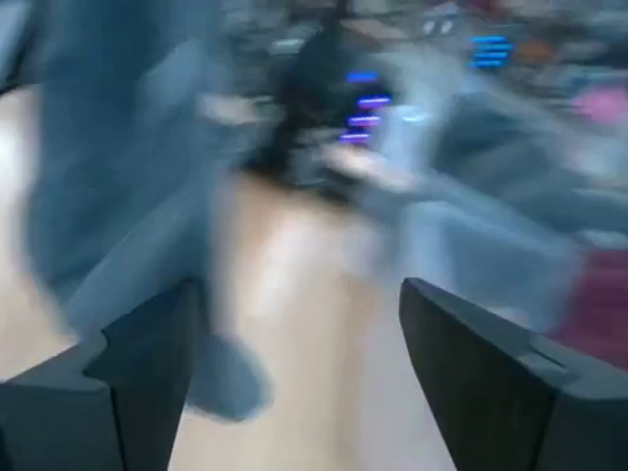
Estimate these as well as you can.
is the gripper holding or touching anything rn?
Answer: Nothing is visibly held between the jaws, though the blur makes it hard to rule out contact.
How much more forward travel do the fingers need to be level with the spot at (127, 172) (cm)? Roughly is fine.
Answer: 2
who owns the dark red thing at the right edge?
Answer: can't tell from a photo
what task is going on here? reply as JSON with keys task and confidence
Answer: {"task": "unclear", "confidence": "low"}
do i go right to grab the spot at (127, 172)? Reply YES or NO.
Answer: NO
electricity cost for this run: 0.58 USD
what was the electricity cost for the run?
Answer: 0.58 USD
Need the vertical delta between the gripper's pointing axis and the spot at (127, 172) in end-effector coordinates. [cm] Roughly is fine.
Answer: up: 3
